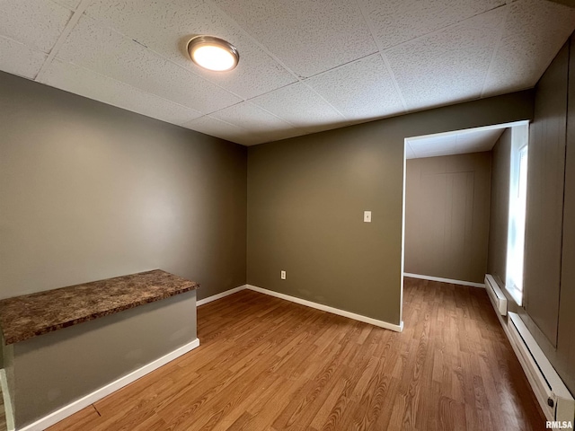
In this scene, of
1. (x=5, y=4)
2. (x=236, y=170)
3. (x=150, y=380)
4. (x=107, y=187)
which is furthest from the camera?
(x=236, y=170)

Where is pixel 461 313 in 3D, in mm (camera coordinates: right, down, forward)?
(2280, 1290, 3008)

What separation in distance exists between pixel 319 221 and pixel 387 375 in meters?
1.80

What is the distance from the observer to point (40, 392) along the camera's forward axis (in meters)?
1.41

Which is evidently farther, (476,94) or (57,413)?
(476,94)

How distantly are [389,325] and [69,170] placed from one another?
3.61 m

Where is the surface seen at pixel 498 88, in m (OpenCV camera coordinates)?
(1.75, -1.05, 1.90)

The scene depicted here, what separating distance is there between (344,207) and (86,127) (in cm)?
284

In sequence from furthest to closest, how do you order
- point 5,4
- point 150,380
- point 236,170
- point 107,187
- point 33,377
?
point 236,170
point 107,187
point 150,380
point 33,377
point 5,4

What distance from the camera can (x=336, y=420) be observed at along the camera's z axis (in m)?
1.48

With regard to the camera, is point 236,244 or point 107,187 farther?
point 236,244

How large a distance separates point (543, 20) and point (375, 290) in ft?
8.04

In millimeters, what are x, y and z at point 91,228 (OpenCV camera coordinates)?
(-1914, 127, 2236)

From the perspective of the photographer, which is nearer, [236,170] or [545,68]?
[545,68]

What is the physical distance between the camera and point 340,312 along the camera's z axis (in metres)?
2.97

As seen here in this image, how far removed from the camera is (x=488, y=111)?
2.06m

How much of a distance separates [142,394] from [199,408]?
1.54 ft

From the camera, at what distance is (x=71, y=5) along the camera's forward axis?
1.16 meters

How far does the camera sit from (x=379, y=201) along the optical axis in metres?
2.65

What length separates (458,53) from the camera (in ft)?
4.80

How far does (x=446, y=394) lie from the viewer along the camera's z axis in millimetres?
1688

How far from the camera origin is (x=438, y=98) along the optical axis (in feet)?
6.86

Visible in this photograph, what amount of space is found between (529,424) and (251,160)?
3.91 metres
